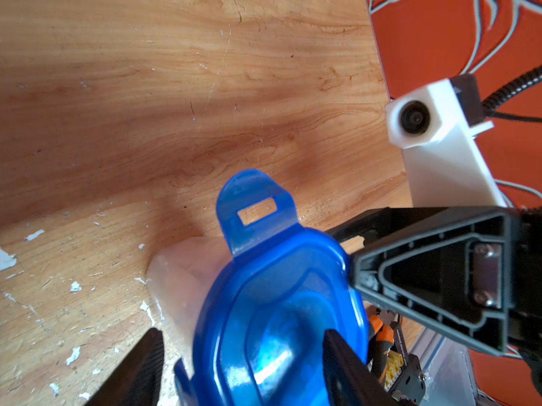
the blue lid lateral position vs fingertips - 0.9 centimeters to the right
